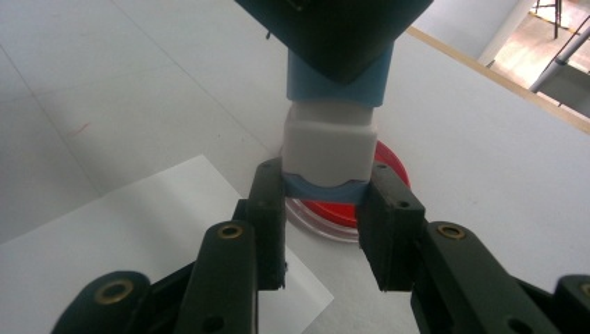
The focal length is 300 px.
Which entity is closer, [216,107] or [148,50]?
[216,107]

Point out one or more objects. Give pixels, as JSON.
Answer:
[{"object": "lid", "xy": [348, 209]}]

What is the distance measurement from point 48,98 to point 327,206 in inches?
6.96

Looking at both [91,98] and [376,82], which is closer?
[376,82]

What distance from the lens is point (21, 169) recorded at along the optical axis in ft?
0.476

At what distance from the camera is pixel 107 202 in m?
0.143

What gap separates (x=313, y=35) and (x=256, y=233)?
0.045 meters

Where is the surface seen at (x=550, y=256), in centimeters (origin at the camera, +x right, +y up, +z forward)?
(15.6, -5.5, 18.3)

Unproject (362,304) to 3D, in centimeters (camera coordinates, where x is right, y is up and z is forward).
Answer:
(3.1, -6.3, 13.8)

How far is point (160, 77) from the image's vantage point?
215 mm

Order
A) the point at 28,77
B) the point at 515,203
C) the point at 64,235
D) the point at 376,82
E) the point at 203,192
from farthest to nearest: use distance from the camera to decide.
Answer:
1. the point at 515,203
2. the point at 28,77
3. the point at 203,192
4. the point at 64,235
5. the point at 376,82

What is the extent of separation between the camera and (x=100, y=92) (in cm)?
19.2

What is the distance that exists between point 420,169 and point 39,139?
230mm

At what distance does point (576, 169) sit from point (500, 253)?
0.500ft

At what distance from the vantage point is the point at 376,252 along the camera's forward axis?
80mm

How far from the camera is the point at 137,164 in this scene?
0.161m

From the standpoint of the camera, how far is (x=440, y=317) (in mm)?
60

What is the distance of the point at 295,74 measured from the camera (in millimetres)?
75
